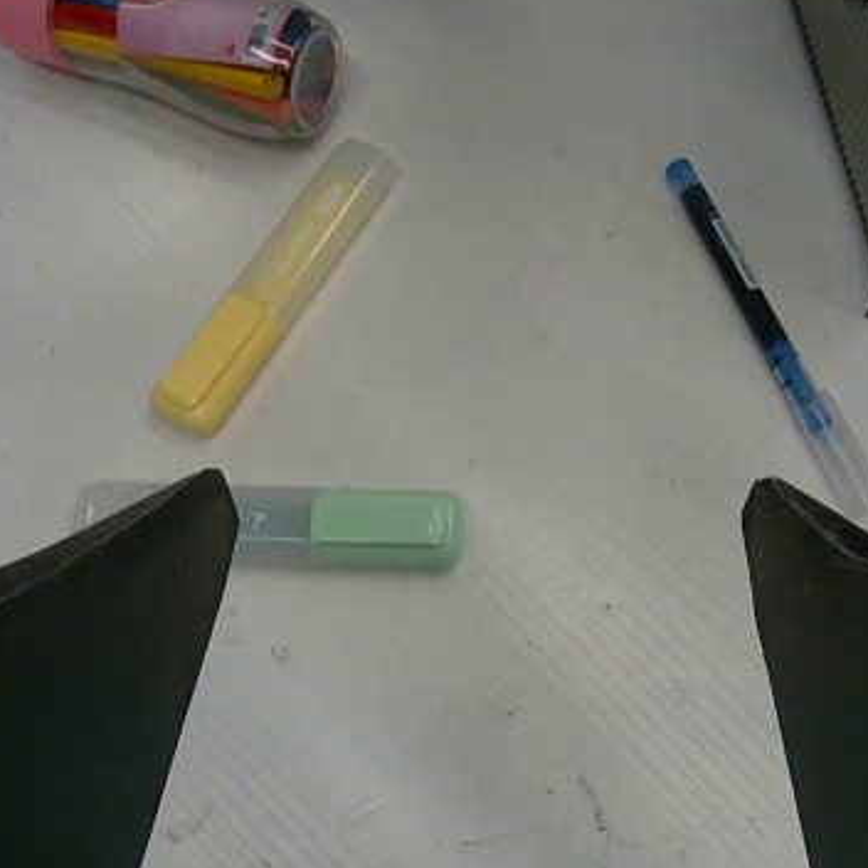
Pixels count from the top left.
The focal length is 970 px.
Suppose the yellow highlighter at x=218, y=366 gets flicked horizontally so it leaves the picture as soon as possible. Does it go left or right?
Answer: left
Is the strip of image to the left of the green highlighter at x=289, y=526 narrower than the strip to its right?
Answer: yes
